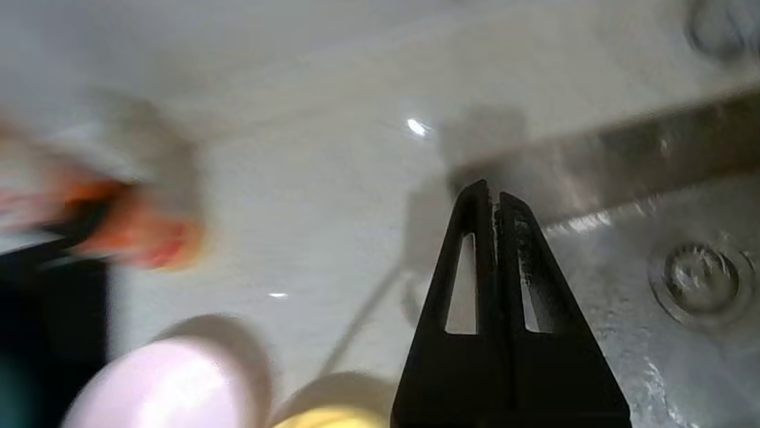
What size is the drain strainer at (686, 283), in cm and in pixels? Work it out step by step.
Real size: about 10.8 cm
Edge pixels: (650, 282), (752, 286)
Apparent size = sqrt((752 - 650)^2 + (286 - 282)^2) = 102 px
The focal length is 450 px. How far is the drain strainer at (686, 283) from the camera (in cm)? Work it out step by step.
Depth = focal length * real size / apparent size = 450 * 10.8 / 102 = 47.6 cm
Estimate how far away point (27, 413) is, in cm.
35.1
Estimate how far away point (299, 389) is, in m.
0.33
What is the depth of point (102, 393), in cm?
32.2
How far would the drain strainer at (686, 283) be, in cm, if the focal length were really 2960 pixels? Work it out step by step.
Depth = focal length * real size / apparent size = 2960 * 10.8 / 102 = 313.4 cm
